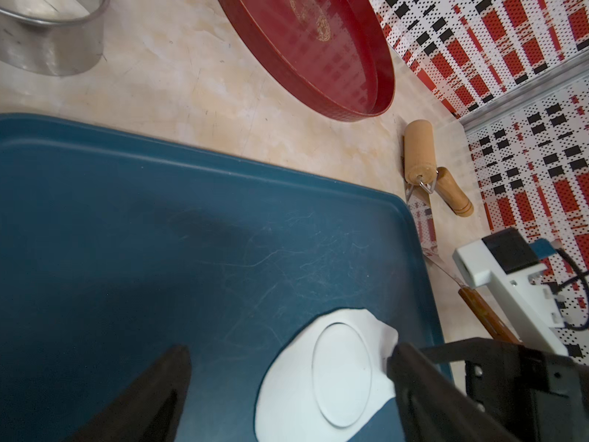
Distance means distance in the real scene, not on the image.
From the point at x=320, y=202 to the point at x=505, y=120 it is 27.4 in.
The direct distance between the point at x=77, y=215 and the point at x=233, y=108 works out to 5.2 in.
The front-to-back separation from the point at x=267, y=305 back to the point at x=233, y=108 is 1.4 in.
The point at x=136, y=80 has a depth from the camera of 6.3 in.
Measured from the camera, the point at x=320, y=202 is 9.2 in away.
In terms of distance to the camera, between the point at x=77, y=215 and the point at x=249, y=314 the larger belongs to the point at x=249, y=314.
From the viewpoint of this photo, the point at x=505, y=120 is 25.4 in away.
